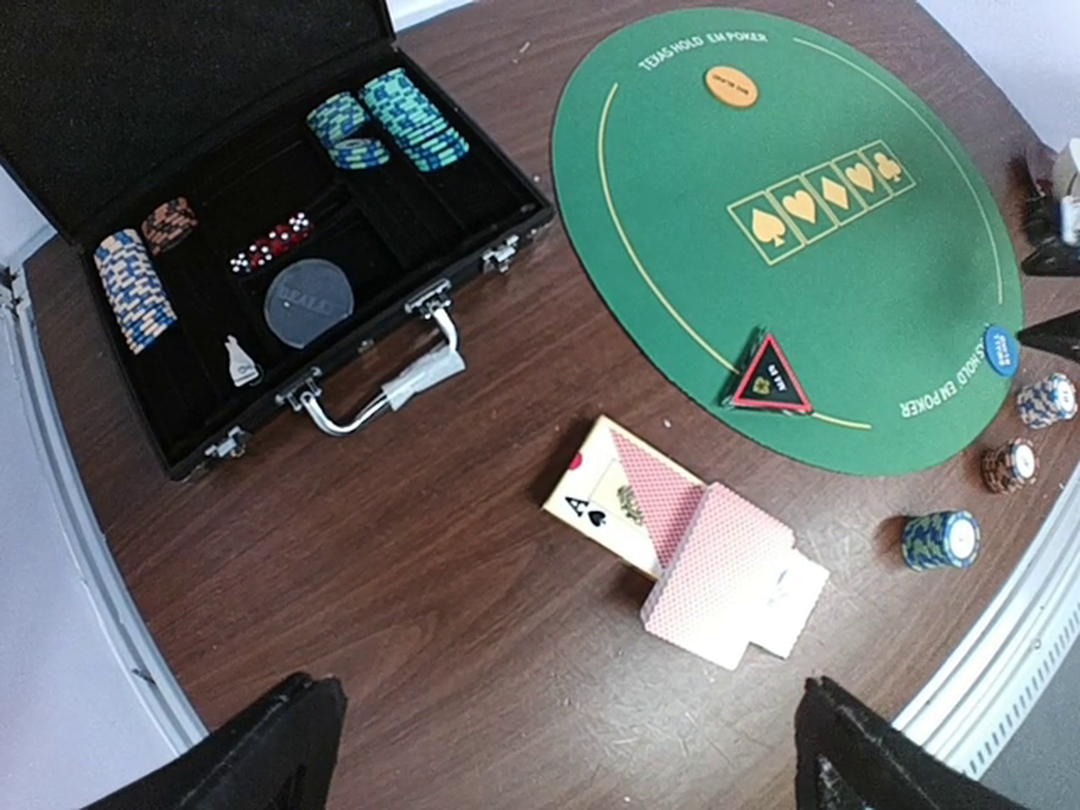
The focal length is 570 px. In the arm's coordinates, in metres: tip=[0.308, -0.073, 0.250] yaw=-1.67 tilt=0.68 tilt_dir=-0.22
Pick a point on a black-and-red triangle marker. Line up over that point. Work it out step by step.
Black-and-red triangle marker: pixel (770, 387)
Spot straight below the gripper: (520, 608)
Gap right in the image ~ 0.165 m
Gap up in the image ~ 0.141 m
Image right, in the arm's axes = (cos(yaw), sin(yaw)) = (cos(-1.67), sin(-1.67)) = (-0.099, -0.995)
Image up, in the arm's axes = (-sin(yaw), cos(yaw)) = (0.995, -0.099)
Move = gap right * image right + gap up * image up = 0.165 * (-0.099, -0.995) + 0.141 * (0.995, -0.099) = (0.124, -0.178) m
Goal = tip + move = (0.308, -0.073) + (0.124, -0.178) = (0.432, -0.251) m
Length of the move = sqrt(0.124**2 + (-0.178)**2) = 0.217 m
Already lined up (within 0.02 m)? 0.217 >= 0.02, so no
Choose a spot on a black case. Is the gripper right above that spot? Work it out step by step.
Black case: pixel (137, 105)
Spot straight below the gripper: (520, 608)
Gap right in the image ~ -0.276 m
Gap up in the image ~ 0.304 m
Image right, in the arm's axes = (cos(yaw), sin(yaw)) = (cos(-1.67), sin(-1.67)) = (-0.099, -0.995)
Image up, in the arm's axes = (-sin(yaw), cos(yaw)) = (0.995, -0.099)
Move = gap right * image right + gap up * image up = -0.276 * (-0.099, -0.995) + 0.304 * (0.995, -0.099) = (0.330, 0.245) m
Goal = tip + move = (0.308, -0.073) + (0.330, 0.245) = (0.638, 0.172) m
Length of the move = sqrt(0.330**2 + 0.245**2) = 0.411 m
Lined up (within 0.02 m)? 0.411 >= 0.02, so no
